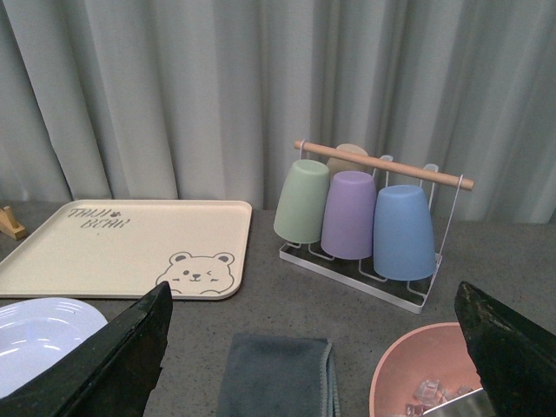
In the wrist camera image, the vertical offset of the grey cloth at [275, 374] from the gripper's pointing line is 27.1 cm down.
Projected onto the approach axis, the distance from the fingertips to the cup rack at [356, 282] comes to 30.7 cm.
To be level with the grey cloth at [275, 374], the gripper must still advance 16.1 cm.
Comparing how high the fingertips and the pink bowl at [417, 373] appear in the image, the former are higher.
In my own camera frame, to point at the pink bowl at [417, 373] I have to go down.
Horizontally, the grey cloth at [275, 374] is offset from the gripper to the left.
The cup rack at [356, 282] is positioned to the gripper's right.
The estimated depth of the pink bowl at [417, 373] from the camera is 32.1 cm.
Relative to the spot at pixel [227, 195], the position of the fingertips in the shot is lower.
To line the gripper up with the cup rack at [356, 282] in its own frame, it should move 10.4 cm right and 26.9 cm down.
